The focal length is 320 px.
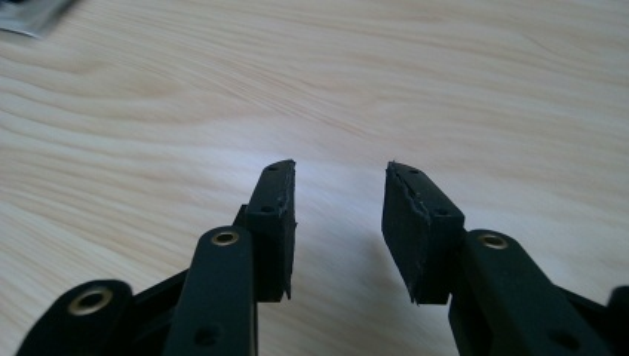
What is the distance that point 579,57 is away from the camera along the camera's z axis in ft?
0.538

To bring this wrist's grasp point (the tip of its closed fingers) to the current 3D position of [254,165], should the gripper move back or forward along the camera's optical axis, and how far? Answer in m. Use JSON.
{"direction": "forward", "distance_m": 0.027}

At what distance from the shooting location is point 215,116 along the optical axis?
0.155 metres

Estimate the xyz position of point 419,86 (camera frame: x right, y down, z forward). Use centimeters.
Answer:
(5.2, -4.5, 15.8)

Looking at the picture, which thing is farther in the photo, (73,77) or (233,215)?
(73,77)

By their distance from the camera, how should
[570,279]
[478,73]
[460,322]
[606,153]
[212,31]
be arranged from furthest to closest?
[212,31] → [478,73] → [606,153] → [570,279] → [460,322]

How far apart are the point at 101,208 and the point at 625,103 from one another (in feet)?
0.777

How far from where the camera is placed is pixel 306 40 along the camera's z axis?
17.9 cm

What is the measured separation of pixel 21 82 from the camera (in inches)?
6.81

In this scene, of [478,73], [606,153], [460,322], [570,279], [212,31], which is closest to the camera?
[460,322]

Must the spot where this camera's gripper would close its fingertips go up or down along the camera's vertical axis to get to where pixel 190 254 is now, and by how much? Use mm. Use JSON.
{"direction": "down", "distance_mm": 22}

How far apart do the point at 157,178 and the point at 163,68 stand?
0.070 m

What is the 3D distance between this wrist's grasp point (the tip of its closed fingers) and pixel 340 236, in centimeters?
1.9

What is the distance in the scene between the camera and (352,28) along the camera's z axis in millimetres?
183

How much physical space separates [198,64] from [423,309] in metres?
0.159

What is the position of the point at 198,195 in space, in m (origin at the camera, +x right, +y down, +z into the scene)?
(-0.048, 0.007, 0.134)

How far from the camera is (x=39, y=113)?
161 millimetres

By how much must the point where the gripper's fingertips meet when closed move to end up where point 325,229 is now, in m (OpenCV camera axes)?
(-0.004, 0.013, 0.012)

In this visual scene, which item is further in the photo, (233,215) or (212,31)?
(212,31)

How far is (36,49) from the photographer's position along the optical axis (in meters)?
0.186

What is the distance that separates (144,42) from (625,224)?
24.3 cm

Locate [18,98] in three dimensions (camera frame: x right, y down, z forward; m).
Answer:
(-0.154, -0.041, 0.167)

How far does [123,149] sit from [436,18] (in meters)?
0.180

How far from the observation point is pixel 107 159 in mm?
145

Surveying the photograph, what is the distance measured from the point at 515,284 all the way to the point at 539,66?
0.495 feet

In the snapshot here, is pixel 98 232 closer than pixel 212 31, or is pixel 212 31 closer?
pixel 98 232

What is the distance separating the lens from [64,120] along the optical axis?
15.8cm
